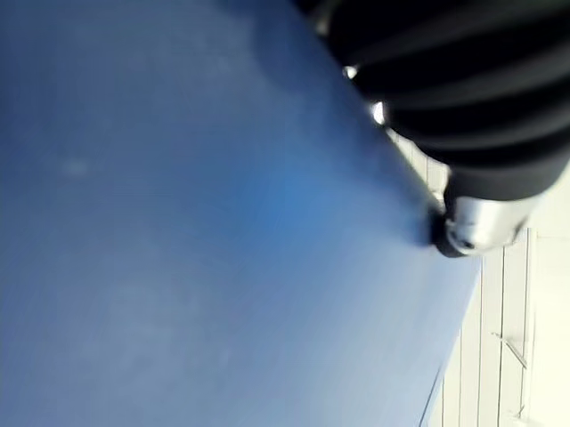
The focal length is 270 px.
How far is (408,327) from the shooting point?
0.611 feet

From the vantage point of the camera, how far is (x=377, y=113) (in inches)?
3.18

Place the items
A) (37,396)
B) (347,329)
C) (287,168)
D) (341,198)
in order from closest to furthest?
(37,396), (287,168), (341,198), (347,329)

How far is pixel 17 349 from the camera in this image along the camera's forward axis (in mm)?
33

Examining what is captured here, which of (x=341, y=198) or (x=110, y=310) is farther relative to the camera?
(x=341, y=198)

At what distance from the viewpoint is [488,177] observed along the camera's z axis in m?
0.072

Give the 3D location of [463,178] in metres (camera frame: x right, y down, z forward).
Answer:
(0.050, -0.013, 0.078)

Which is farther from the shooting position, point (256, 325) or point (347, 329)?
point (347, 329)

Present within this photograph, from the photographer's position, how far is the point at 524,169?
0.197 ft

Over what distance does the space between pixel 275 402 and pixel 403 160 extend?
101 mm

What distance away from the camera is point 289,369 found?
109 mm

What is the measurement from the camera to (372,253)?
0.345 ft

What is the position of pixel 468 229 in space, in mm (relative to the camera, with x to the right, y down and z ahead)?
(60, 3, 92)

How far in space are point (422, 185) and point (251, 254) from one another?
7.9 centimetres

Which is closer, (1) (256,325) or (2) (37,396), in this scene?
(2) (37,396)

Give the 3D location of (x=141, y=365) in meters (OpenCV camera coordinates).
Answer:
(-0.028, 0.027, 0.050)

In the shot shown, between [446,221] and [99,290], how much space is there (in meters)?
0.105

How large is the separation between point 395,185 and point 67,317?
9.4 cm

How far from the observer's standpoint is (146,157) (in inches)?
1.64

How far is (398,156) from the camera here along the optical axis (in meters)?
0.092

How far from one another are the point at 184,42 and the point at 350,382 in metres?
0.152

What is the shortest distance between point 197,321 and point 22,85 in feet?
0.135

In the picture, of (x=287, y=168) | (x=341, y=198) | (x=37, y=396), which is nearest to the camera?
(x=37, y=396)
